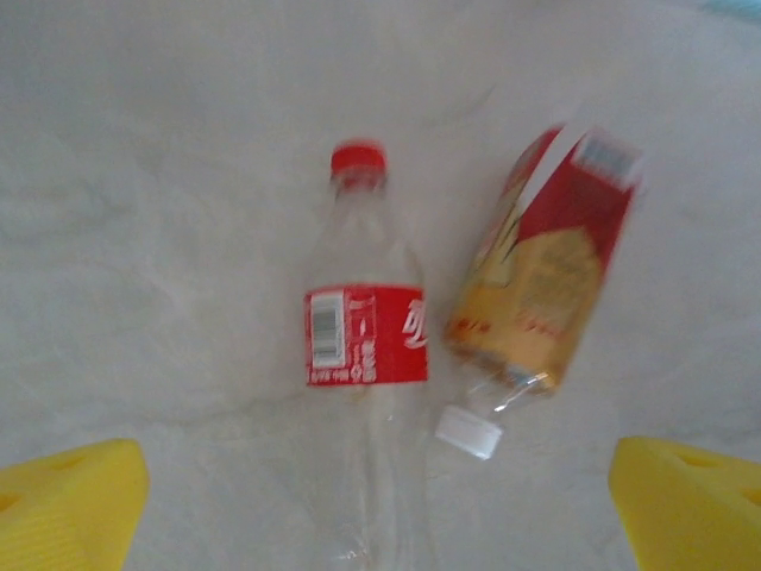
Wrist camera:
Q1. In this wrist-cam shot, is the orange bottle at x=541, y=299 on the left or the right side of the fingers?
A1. Right

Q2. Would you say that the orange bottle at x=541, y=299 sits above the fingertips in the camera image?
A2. Yes

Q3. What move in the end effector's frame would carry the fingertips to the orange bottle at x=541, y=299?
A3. Right by 8.1 cm, down by 3.3 cm, forward by 13.3 cm

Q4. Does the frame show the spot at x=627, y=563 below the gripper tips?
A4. Yes

